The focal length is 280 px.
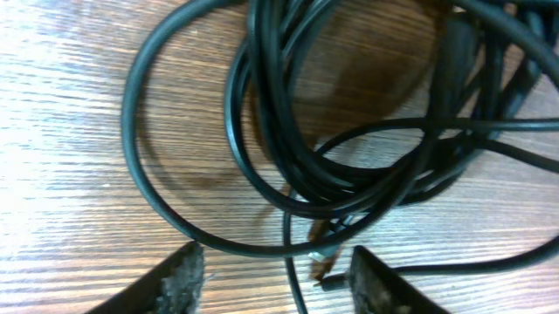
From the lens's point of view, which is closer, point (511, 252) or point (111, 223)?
point (111, 223)

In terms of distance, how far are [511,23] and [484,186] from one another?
0.336 feet

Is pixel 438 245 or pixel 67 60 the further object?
pixel 438 245

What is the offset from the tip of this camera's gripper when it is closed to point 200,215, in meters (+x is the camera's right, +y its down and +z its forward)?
(-0.030, -0.012, 0.014)

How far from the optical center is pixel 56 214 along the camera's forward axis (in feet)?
0.304

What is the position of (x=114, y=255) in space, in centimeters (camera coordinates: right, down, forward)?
(-6.3, 3.7, 10.7)

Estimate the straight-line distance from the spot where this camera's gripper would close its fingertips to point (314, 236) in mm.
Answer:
41

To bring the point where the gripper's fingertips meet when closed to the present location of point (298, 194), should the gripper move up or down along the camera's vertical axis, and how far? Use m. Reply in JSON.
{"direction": "up", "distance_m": 0.019}

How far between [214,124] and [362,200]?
0.189ft

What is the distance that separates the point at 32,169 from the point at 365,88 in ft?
0.364

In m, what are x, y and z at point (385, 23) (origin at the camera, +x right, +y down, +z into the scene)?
(0.035, -0.045, 0.094)

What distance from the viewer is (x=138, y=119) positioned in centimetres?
8.6

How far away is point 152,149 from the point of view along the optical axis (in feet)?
0.300

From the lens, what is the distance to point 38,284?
0.104 m

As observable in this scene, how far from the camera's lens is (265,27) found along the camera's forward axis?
0.242ft

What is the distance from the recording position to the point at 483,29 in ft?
0.284

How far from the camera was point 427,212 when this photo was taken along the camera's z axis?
0.150 metres

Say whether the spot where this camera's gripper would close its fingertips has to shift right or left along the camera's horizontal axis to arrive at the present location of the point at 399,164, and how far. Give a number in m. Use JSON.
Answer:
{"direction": "right", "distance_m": 0.043}

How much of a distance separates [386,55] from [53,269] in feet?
0.469

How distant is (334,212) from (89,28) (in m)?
0.092

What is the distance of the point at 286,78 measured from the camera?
89 millimetres

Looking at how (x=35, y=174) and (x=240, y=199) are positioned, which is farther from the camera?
(x=240, y=199)

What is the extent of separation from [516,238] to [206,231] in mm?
212

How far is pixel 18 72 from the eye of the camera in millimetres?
72

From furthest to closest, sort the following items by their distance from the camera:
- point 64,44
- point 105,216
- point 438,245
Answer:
point 438,245
point 105,216
point 64,44

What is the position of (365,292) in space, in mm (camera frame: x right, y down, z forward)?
(25, 40, 83)

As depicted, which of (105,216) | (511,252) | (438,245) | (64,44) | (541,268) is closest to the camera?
(64,44)
